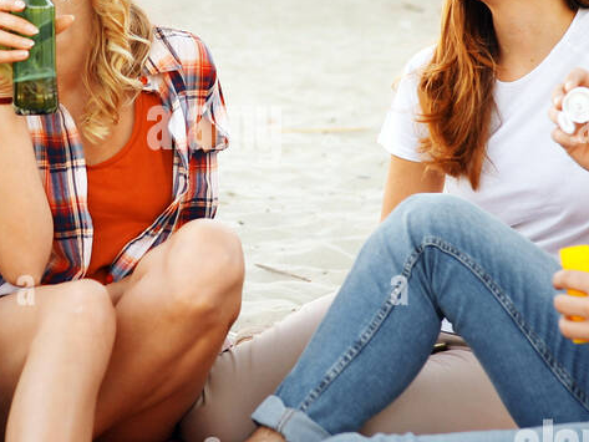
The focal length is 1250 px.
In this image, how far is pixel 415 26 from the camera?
13.0m

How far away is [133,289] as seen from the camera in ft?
8.75

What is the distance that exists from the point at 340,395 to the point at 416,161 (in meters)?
0.86

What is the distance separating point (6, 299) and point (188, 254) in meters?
0.40

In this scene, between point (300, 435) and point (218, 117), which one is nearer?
point (300, 435)

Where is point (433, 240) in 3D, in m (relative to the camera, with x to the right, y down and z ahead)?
(0.27, 0.04, 2.45)

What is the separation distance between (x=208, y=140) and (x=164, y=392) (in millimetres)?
620

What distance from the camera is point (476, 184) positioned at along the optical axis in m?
3.07

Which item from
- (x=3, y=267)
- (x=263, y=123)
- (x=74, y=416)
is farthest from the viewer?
(x=263, y=123)

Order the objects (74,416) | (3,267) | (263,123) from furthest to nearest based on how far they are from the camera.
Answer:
(263,123) → (3,267) → (74,416)

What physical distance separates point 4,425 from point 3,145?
0.63 m

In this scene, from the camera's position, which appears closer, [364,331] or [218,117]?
[364,331]

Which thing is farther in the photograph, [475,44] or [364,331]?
[475,44]

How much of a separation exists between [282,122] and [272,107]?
0.57m

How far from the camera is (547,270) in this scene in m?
2.42

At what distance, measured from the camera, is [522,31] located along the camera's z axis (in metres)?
3.11

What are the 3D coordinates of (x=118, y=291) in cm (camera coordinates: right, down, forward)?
(-39, 16, 277)

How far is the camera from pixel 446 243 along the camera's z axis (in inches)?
96.1

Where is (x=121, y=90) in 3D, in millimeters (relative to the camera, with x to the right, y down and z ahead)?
(-409, -309, 2924)

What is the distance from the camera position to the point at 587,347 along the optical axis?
2356 mm

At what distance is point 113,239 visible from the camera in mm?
2946

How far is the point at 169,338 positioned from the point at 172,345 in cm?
3

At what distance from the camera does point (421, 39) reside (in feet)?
40.6
